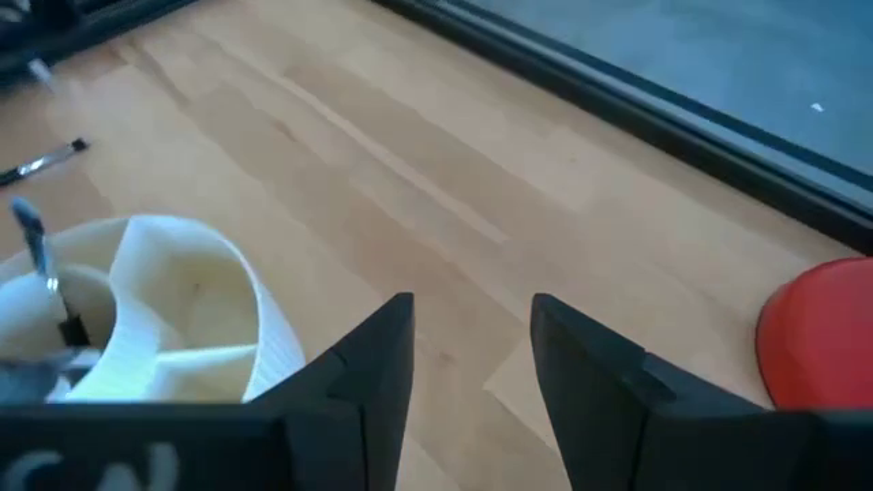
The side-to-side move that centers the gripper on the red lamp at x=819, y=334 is 210 mm to the right.
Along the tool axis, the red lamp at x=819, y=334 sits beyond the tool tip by 120 mm.
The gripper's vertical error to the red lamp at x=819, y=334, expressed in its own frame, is 78 mm down.
